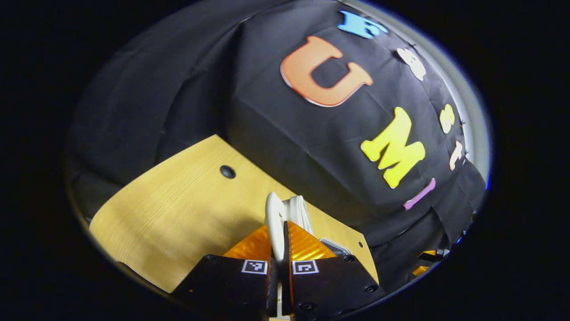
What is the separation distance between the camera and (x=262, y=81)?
0.392m

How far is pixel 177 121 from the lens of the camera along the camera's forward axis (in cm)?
43.3

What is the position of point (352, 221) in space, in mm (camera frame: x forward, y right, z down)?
(682, 398, 374)

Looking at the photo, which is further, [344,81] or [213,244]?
[344,81]

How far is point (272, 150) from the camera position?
1.655 ft

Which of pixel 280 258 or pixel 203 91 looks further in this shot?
pixel 203 91

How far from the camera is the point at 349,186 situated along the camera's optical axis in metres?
0.558

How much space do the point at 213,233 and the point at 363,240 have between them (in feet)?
2.882

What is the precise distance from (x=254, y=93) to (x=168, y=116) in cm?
36.1

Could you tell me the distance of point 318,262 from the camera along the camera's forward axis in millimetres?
62

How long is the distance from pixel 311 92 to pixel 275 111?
0.465 feet

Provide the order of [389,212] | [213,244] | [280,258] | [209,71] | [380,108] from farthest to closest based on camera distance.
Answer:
[389,212], [380,108], [209,71], [213,244], [280,258]

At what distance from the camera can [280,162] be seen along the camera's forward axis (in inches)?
20.82

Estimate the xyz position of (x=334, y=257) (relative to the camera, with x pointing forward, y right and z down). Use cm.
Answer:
(6.5, 3.1, 6.5)

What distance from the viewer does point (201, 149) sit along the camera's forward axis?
0.373 metres

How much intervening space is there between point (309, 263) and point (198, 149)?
416 mm

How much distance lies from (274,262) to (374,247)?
1.191 metres

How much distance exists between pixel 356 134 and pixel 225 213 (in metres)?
0.500

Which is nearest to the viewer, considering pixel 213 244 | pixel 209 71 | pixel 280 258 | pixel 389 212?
pixel 280 258

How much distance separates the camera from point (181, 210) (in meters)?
0.202

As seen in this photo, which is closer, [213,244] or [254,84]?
[213,244]

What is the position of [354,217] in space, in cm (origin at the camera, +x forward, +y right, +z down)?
(66.5, 39.2, 34.0)

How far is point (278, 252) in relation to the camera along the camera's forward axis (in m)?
0.082
